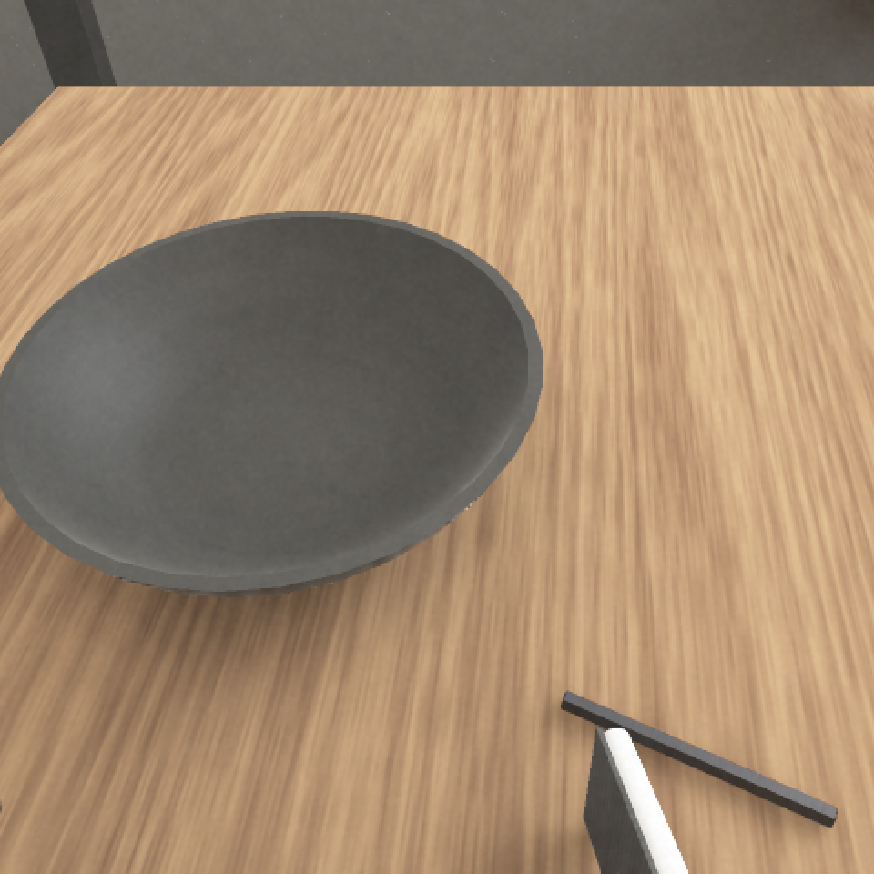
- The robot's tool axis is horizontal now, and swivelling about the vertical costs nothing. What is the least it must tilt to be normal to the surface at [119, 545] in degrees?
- 39 degrees
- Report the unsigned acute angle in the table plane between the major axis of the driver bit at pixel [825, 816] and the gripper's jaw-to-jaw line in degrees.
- 29 degrees
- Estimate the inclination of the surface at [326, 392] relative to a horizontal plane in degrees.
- 0 degrees
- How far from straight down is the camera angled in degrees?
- 43 degrees
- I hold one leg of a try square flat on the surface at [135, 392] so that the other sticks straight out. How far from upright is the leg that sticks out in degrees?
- 40 degrees
